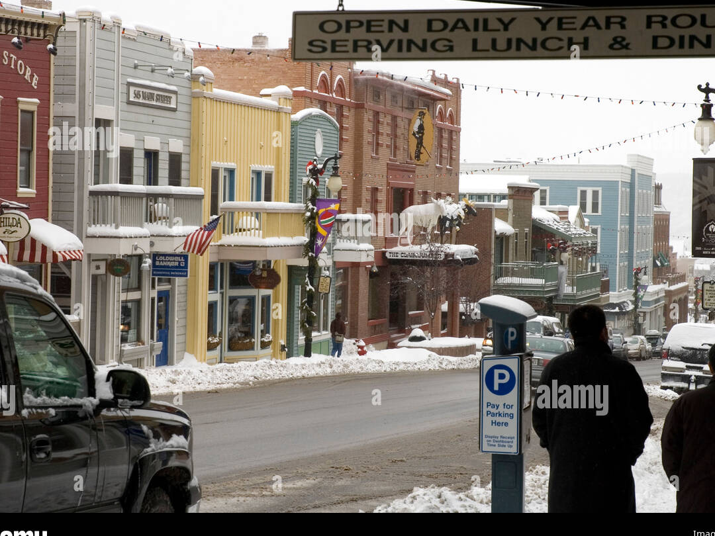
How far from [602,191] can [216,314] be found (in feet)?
140

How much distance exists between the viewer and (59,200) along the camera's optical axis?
23.6 m

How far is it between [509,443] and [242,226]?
21.5m

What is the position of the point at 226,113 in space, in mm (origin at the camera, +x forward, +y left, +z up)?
(28950, 3507, 4126)

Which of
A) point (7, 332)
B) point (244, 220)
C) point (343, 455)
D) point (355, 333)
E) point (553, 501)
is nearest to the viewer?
point (7, 332)

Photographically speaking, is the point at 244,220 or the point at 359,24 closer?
the point at 359,24

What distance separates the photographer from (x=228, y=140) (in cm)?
2914

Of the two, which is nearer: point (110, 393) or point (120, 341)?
point (110, 393)

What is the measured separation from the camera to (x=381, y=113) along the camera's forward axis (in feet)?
128

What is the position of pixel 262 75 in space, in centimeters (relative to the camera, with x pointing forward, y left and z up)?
(3412, 299, 608)

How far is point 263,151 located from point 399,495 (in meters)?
21.1

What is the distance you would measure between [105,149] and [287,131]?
863cm

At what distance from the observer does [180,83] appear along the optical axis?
1061 inches

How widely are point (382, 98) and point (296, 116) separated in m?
7.45

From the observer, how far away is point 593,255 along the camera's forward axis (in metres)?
64.8

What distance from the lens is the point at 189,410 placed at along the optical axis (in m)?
17.9

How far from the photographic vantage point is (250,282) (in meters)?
29.1

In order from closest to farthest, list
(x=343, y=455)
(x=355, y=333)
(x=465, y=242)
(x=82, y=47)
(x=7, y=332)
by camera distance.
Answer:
(x=7, y=332) < (x=343, y=455) < (x=82, y=47) < (x=355, y=333) < (x=465, y=242)

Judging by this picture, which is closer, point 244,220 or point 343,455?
point 343,455

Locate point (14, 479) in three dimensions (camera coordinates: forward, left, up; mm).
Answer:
(4678, 1467, -906)

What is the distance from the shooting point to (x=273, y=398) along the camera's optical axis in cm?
2061

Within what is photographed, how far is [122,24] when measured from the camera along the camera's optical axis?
24.5m

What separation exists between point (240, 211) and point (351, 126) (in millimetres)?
9896
